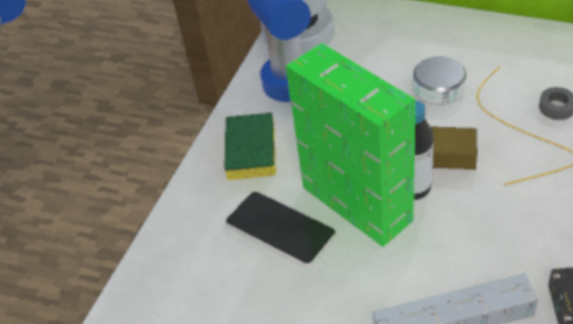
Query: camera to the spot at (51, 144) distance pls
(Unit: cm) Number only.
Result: 250.7
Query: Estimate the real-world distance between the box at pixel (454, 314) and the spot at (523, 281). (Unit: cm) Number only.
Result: 9.8
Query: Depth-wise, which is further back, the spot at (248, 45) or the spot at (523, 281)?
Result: spot at (248, 45)
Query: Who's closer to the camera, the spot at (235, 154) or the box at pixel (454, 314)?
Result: box at pixel (454, 314)
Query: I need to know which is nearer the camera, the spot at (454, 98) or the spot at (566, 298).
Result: spot at (566, 298)
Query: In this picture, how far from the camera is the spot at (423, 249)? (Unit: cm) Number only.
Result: 102.0
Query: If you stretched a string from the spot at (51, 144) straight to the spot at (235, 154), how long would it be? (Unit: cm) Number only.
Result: 150.8
